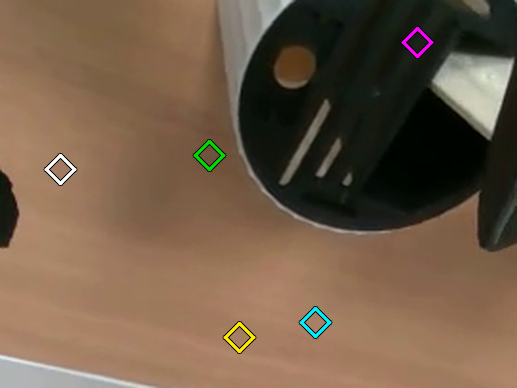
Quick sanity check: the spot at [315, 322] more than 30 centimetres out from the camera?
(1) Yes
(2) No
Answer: 1
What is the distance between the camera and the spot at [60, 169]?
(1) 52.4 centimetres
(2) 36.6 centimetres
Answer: 1
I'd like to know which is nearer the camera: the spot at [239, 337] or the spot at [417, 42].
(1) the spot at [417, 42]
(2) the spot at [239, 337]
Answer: 1
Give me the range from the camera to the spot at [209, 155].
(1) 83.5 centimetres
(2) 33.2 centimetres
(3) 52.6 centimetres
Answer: 3
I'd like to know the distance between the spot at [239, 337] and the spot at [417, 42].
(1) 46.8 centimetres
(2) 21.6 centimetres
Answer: 1
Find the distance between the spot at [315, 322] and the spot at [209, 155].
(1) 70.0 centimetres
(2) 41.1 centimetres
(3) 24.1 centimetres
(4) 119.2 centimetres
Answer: 3
